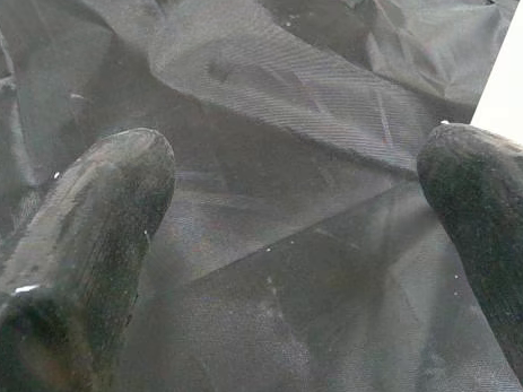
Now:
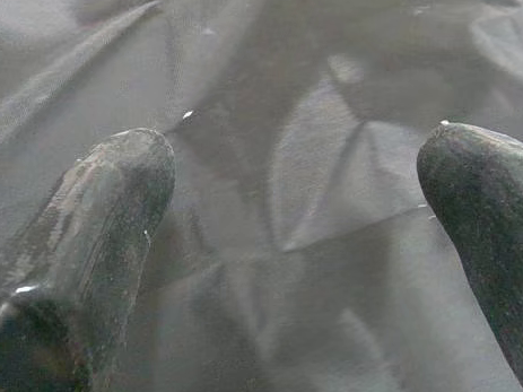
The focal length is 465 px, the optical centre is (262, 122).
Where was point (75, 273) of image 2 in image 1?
on the gripper
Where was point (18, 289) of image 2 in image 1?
on the gripper
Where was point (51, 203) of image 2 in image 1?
on the gripper
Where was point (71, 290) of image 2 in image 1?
on the gripper
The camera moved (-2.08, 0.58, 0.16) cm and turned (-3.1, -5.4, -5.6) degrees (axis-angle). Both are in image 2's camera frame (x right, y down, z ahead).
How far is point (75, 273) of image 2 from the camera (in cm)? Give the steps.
Same point in image 1: it moves with the camera, so can't triangulate
Estimated depth: about 6.0 cm
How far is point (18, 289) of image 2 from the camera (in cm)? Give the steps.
Same point in image 1: it moves with the camera, so can't triangulate
Estimated depth: about 5.6 cm
